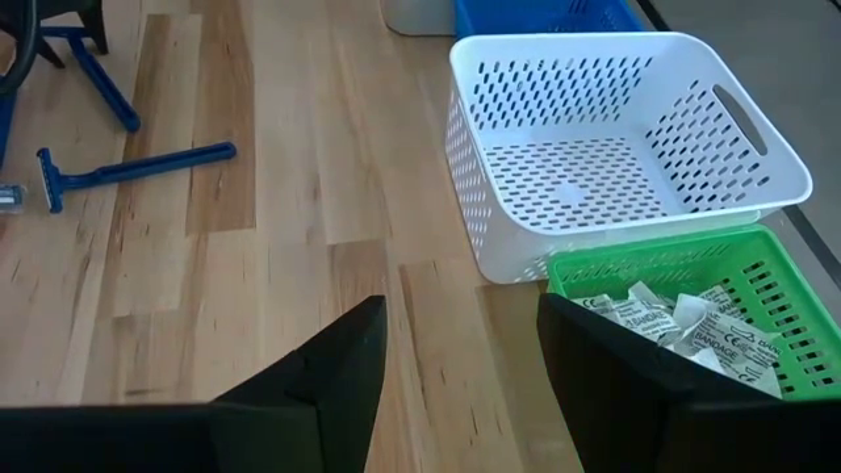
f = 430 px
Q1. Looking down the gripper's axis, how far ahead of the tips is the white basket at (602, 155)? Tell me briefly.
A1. Looks like 25.4 cm.

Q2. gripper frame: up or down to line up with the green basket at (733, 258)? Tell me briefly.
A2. Shift down.

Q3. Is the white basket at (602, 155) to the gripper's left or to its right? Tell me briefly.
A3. right

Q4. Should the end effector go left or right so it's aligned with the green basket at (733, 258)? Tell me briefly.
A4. Right, I think.

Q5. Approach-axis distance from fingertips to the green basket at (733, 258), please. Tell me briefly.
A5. Estimated 15.5 cm.

